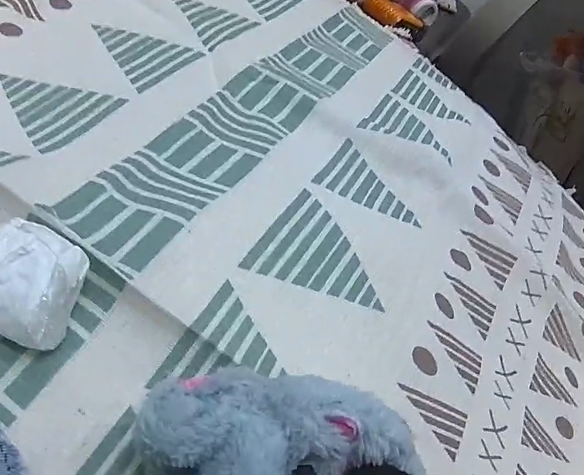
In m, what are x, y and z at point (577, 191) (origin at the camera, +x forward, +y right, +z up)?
(0.837, 0.475, 0.096)

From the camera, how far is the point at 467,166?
427mm

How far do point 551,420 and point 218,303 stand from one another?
0.232 m

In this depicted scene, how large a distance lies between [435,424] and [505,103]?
75.6 centimetres

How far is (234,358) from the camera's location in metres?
0.224

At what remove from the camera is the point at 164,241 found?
24.5cm

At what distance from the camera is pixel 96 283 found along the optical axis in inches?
8.61

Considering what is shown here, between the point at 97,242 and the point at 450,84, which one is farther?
the point at 450,84

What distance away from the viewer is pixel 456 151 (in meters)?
0.430

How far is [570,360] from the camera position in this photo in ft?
1.187

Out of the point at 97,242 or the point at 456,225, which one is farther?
the point at 456,225

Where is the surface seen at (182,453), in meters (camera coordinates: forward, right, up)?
(0.134, -0.028, -0.055)

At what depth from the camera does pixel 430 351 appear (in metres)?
0.288

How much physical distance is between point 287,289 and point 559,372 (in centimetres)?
21.8

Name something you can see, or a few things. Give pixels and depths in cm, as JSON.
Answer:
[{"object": "grey plush toy", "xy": [256, 424], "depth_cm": 14.2}]

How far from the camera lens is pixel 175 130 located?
12.25 inches

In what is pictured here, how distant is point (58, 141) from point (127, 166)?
0.042 m

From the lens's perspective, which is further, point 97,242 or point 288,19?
point 288,19
